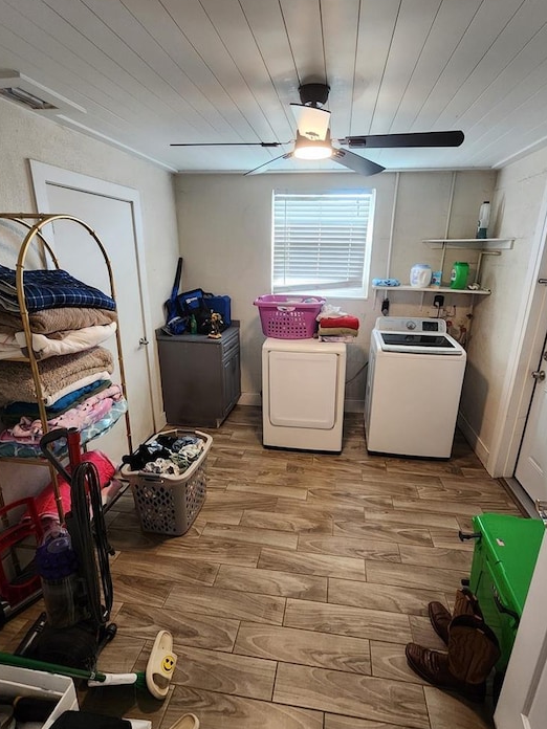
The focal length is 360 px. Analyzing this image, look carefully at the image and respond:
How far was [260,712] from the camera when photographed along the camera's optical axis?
128cm

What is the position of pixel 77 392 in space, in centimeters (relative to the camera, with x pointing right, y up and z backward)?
(-91, -13, -169)

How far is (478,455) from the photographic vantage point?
9.22ft

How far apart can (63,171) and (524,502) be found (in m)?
3.44

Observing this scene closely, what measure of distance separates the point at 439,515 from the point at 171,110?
8.97 feet

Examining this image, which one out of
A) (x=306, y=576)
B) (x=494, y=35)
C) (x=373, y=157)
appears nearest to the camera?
(x=494, y=35)

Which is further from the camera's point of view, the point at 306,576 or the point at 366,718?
the point at 306,576

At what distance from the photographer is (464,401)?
3.24 meters

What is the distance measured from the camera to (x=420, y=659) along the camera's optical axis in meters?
1.38

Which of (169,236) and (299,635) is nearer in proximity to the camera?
(299,635)

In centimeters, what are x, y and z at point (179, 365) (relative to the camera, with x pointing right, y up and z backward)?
(-81, 0, -315)

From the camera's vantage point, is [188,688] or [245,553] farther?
[245,553]

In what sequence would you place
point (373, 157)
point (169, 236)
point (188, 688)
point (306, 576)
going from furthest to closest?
point (169, 236)
point (373, 157)
point (306, 576)
point (188, 688)

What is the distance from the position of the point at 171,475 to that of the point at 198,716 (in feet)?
3.31

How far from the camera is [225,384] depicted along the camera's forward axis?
128 inches

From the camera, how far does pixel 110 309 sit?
5.90 ft

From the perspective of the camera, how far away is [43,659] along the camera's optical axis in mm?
1323

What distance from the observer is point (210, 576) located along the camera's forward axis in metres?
1.82

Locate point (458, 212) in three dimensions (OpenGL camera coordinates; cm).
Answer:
(161, 132, -301)

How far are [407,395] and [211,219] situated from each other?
2366 mm

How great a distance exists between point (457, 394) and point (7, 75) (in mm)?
2992

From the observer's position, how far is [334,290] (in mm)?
3463

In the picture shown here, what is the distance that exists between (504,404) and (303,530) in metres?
1.64
